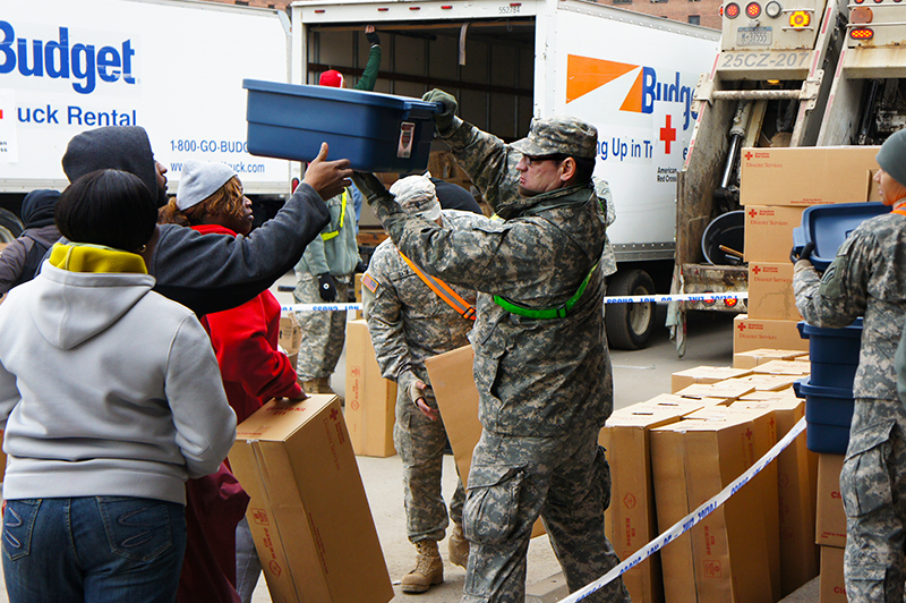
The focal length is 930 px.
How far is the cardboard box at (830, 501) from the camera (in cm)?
331.8
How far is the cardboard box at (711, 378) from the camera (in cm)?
452.1
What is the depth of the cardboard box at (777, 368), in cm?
463.7
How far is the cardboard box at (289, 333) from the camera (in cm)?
656.6
